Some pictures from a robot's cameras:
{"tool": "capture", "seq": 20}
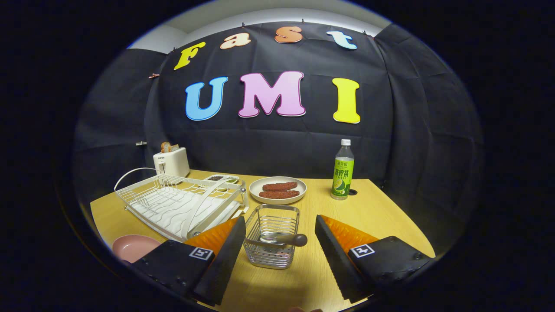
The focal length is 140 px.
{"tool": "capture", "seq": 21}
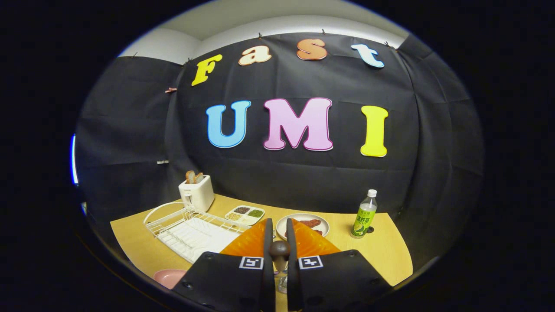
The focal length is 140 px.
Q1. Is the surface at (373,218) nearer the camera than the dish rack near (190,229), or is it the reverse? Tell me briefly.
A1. The dish rack near (190,229), by the look of it.

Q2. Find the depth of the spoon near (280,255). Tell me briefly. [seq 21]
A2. It's about 7 centimetres away.

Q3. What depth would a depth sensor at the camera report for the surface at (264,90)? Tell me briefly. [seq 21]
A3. The surface at (264,90) sits about 70 centimetres away.

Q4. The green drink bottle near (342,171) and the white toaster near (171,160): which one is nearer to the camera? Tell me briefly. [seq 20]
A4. The green drink bottle, it seems.

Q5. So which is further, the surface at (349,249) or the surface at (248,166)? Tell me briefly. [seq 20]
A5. The surface at (248,166) is the farther one.

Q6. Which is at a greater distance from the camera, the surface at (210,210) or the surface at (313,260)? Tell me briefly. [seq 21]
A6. The surface at (210,210) lies farther out.

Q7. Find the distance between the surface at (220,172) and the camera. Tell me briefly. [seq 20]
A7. The surface at (220,172) sits about 78 centimetres away.

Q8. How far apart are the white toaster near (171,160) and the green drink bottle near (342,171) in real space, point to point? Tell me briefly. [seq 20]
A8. Straight line: 67 centimetres.

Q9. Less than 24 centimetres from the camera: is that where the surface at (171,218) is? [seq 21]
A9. no

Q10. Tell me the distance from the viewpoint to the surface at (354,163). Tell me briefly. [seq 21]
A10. 64 centimetres.

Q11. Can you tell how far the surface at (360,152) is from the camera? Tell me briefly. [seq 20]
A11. Depth: 69 centimetres.

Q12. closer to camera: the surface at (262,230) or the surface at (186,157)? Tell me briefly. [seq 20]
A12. The surface at (262,230) is the nearer one.

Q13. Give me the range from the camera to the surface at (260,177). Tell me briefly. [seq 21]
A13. I'd say 77 centimetres.

